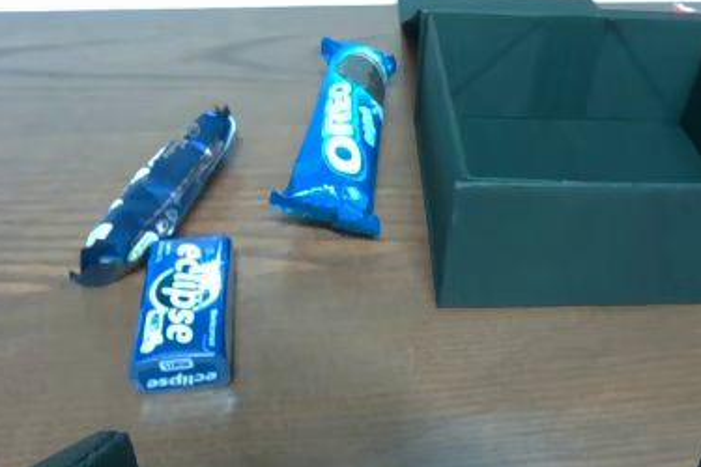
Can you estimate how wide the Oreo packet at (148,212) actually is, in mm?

~32 mm

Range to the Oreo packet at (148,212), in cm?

~31.0 cm

